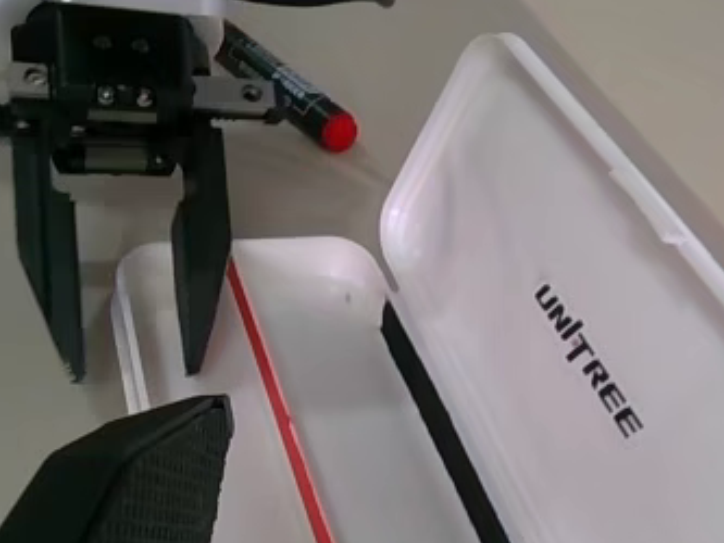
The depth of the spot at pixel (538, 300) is 23.3 centimeters.
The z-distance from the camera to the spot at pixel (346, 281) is 30.0 centimeters.
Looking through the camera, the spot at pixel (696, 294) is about 18.0 centimeters away.
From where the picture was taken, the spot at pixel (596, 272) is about 21.3 centimeters away.
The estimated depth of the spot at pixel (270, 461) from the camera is 24.0 centimeters.
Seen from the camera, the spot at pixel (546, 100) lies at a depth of 23.5 centimeters.
